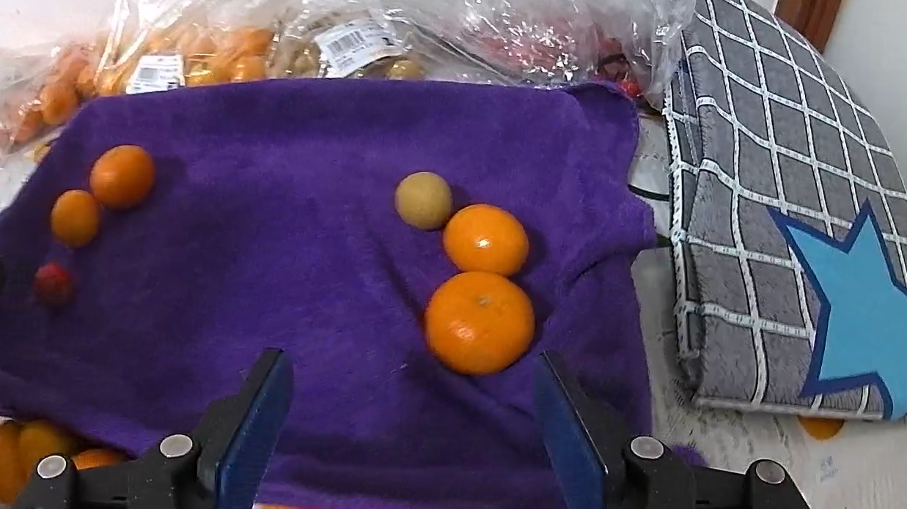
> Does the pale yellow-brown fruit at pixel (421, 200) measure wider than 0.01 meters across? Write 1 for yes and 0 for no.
1
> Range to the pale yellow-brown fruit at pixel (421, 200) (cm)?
about 20.5 centimeters
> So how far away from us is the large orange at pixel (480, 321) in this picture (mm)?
about 158 millimeters
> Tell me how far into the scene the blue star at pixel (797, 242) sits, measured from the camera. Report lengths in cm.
about 18.4 centimeters
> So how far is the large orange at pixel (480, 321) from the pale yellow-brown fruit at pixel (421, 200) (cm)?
about 7.0 centimeters
